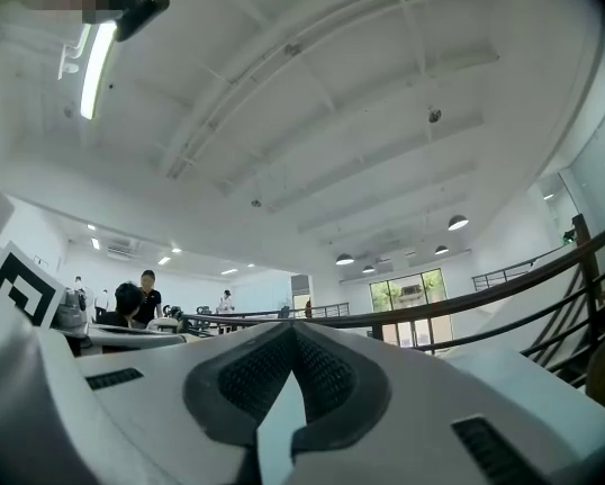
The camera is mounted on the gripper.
What distance is the point at 382,210 from the camera at in metres? Leave out the unit.
4.90
Find the depth of the point at 325,160. Measure in metres. Leave out the unit.
3.34
How far apart are the point at 313,164 and the point at 350,267 in real space, point to point in metres? Leave out the unit.
5.45
Compute the norm of the vector from the point at 325,160 to the point at 303,183. Measure in metres. Leave out the unit.
0.86
For this image, determine the depth of the point at 350,267. Measure in metres. Leave out the unit.
7.67
What's the additional depth of the point at 444,219 compared with the point at 313,164 in metres? Leave out the unit.
1.68
Quick one: depth of the point at 303,183 in metres? Leave out the unit.
4.00
